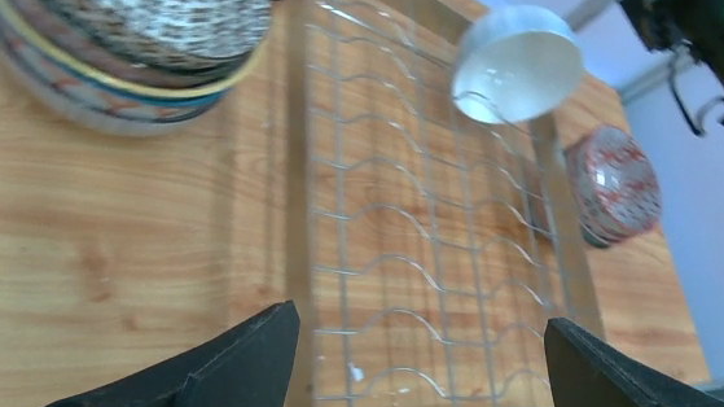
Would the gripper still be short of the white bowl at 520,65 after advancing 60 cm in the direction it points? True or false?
False
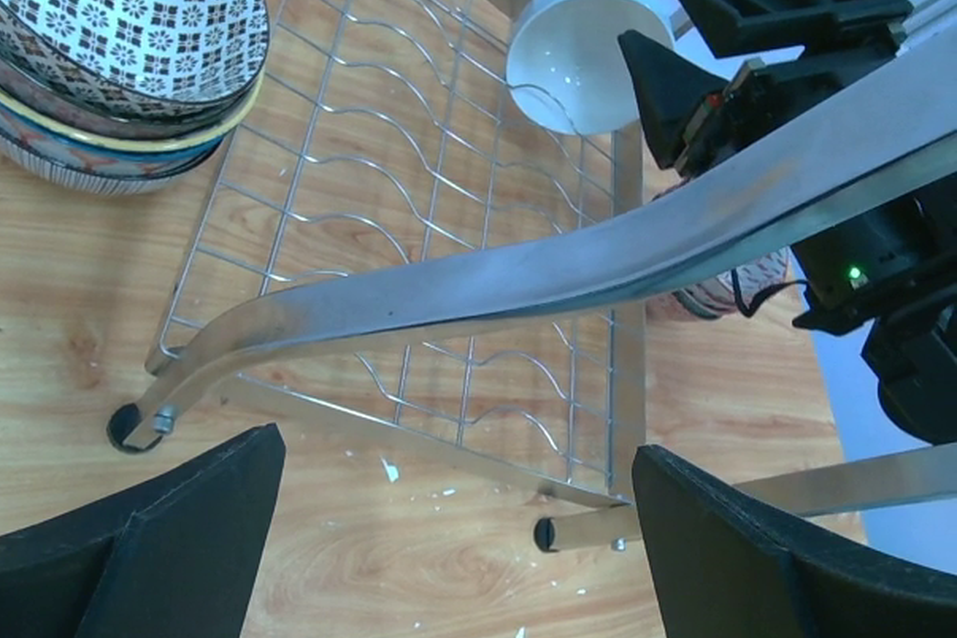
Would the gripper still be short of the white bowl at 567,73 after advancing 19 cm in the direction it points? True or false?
True
